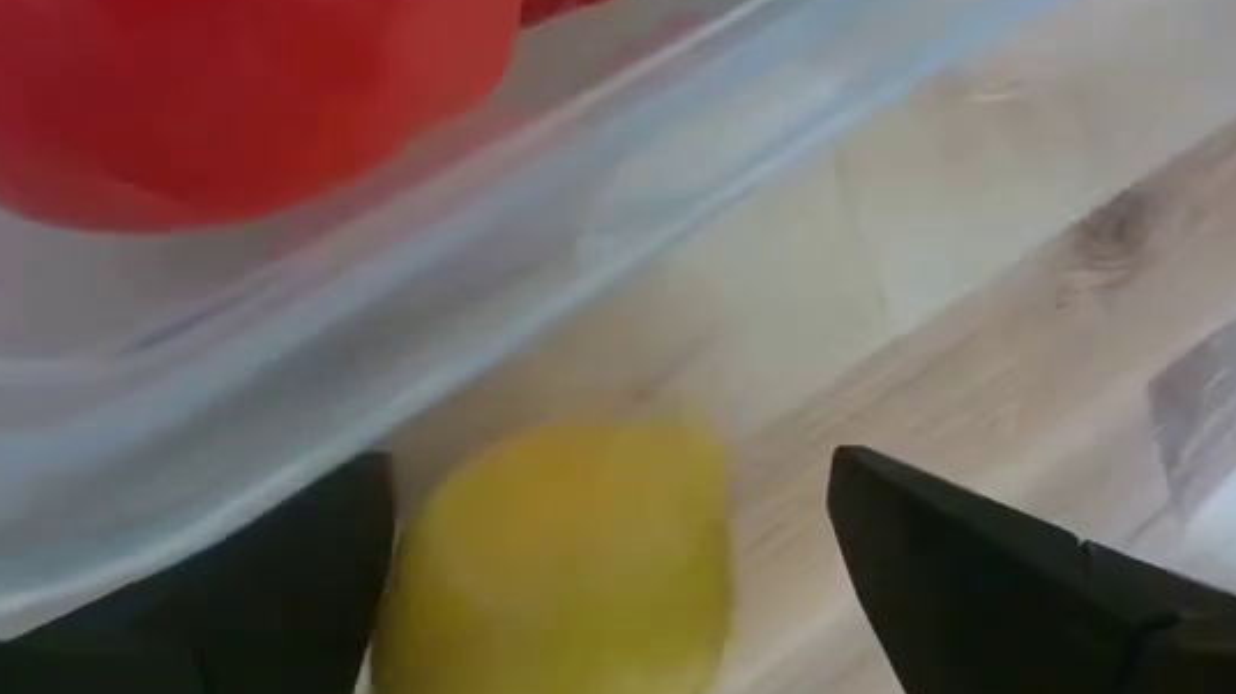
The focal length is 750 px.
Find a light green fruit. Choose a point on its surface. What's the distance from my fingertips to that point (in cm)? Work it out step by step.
Where the fingertips would meet: at (614, 476), depth: about 10.9 cm
Light green fruit: at (552, 632), depth: about 9.3 cm
Forward = object depth - fingertip depth = 9.3 - 10.9 = -1.6 cm
Right of the fingertips: about -0.9 cm
Down from the fingertips: about 1.7 cm
Total distance = sqrt(forward^2 + right^2 + down^2) = sqrt((-1.6)^2 + (-0.9)^2 + 1.7^2) = 2.5 cm
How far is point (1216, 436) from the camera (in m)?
0.176
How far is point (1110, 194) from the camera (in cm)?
15.3
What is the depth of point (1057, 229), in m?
0.149
